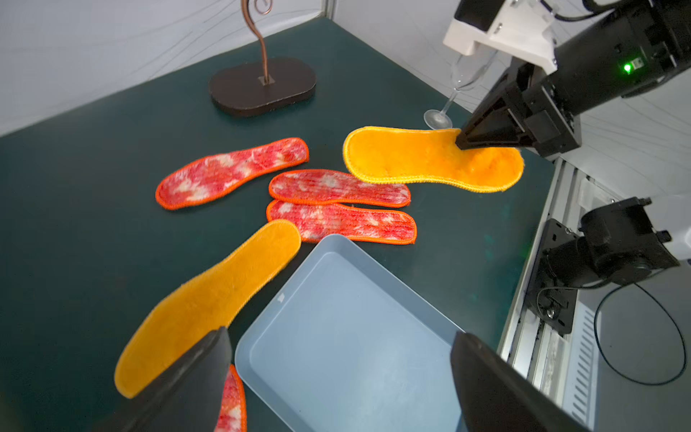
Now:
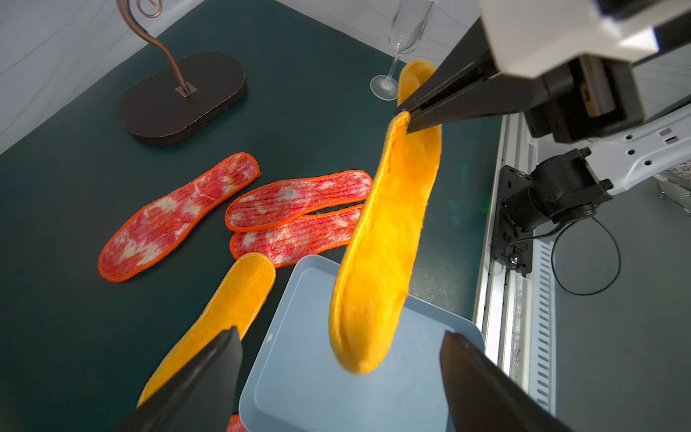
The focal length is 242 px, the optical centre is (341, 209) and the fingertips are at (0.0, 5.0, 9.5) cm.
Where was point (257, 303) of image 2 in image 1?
[277, 266]
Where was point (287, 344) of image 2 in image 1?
[297, 312]
